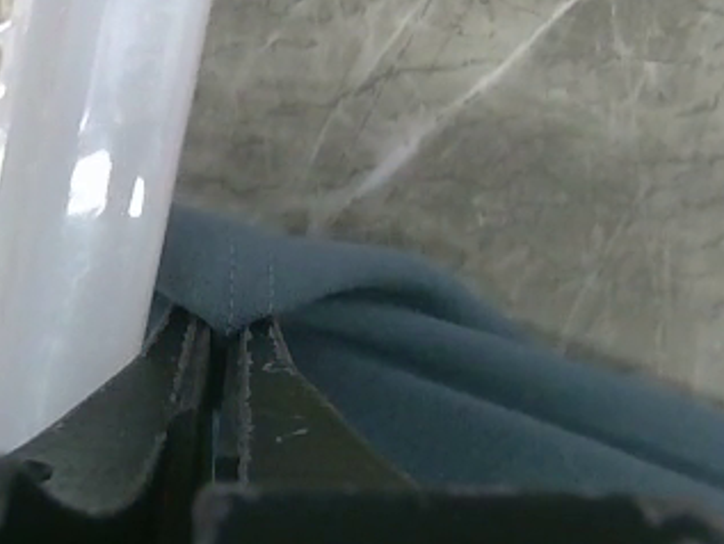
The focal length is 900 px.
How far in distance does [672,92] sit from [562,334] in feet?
0.215

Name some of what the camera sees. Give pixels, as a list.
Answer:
- pinched hem (224, 302)

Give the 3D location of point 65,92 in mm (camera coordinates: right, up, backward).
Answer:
(-69, 42, -200)

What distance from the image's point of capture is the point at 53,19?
198 mm

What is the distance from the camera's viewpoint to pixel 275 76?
0.696 ft

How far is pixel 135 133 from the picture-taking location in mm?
118

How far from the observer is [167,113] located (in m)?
0.117

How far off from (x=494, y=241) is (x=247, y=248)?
61mm

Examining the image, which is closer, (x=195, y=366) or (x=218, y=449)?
(x=218, y=449)

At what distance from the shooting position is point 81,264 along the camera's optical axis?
12.0 cm

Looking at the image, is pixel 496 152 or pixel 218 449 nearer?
pixel 218 449

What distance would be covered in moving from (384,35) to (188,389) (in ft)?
0.453

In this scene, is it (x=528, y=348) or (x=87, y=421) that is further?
(x=528, y=348)

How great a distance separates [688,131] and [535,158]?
0.128 feet

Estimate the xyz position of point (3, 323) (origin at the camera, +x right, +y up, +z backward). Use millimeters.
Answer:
(-85, -12, -205)

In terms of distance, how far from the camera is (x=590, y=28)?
222 millimetres

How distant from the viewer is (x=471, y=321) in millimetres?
222

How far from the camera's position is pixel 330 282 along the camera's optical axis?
0.208 meters
